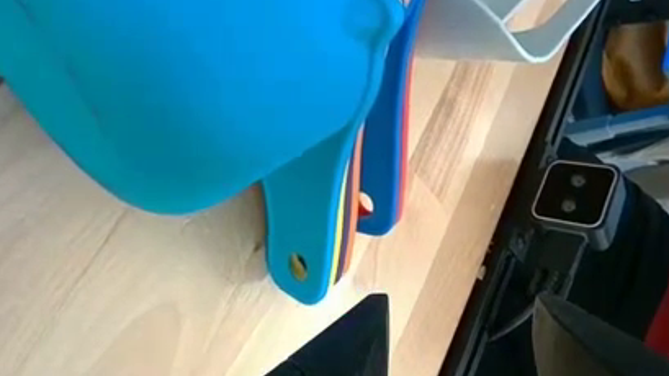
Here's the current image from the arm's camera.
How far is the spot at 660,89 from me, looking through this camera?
1.030 m.
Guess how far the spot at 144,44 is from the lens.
0.094 m.
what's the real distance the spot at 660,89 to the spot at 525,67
0.915 m.
